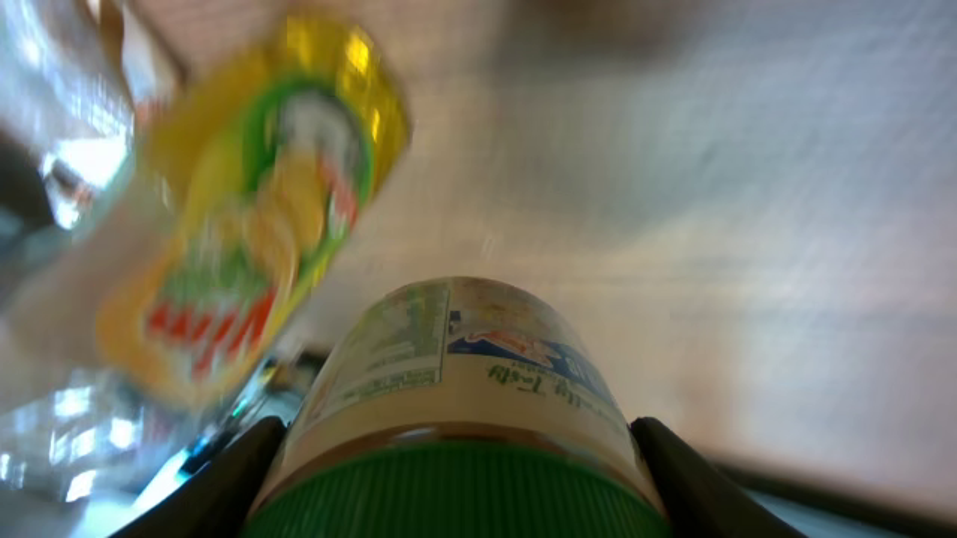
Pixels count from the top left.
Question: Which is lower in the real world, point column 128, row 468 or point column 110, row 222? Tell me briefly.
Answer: Of point column 128, row 468 and point column 110, row 222, point column 110, row 222 is lower.

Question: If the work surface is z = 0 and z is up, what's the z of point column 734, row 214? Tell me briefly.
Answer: Measured up from the work surface, point column 734, row 214 is at 0.000 metres.

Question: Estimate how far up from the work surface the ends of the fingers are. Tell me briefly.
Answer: The fingertips are 0.096 metres off the work surface.

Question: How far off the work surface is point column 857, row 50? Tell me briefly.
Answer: Measured up from the work surface, point column 857, row 50 is at 0.000 metres.

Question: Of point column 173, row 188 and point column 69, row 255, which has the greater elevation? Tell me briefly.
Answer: Of point column 173, row 188 and point column 69, row 255, point column 69, row 255 is higher.

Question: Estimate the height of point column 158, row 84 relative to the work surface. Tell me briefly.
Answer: Measured up from the work surface, point column 158, row 84 is at 0.016 metres.

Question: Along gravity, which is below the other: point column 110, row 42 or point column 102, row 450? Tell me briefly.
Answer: The one that's lower is point column 110, row 42.

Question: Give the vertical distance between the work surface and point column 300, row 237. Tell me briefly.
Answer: Measured up from the work surface, point column 300, row 237 is at 0.061 metres.

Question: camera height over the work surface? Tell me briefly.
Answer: The lens's height over the work surface is 0.116 metres.

